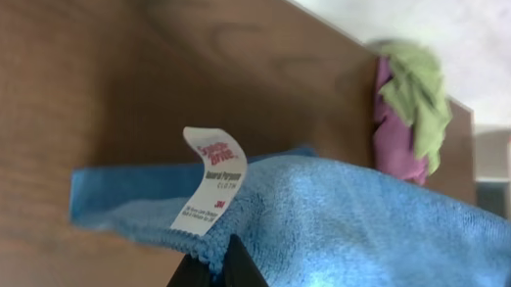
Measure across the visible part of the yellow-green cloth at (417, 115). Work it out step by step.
Actual size ≈ 24.1 cm
Edge pixels: (400, 42), (431, 173)
Size in pixels = sqrt((431 - 400)^2 + (173 - 42)^2) = 135 px
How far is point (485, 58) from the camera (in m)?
0.613
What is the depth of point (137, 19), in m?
0.325
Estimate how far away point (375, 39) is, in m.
0.568
